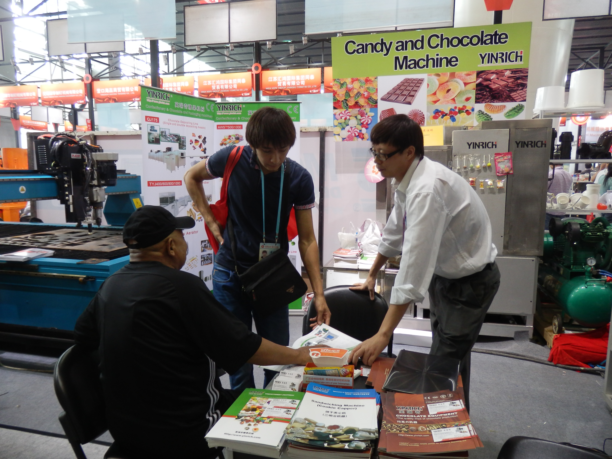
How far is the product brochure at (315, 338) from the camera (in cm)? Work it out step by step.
Opposite edges: (261, 366), (361, 341)
Real span ≈ 39.2 cm
Span in pixels = √((361 - 261)² + (366 - 341)²) = 103 px
Focal length ≈ 440 px
Distance = focal length × real span / span in pixels = 440 × 39.2 / 103 = 167.5 cm
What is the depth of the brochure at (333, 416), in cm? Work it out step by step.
Opposite edges: (287, 425), (378, 425)
Real span ≈ 25.3 cm
Span in pixels = 378 - 287 = 91 px
Distance = focal length × real span / span in pixels = 440 × 25.3 / 91 = 122.3 cm
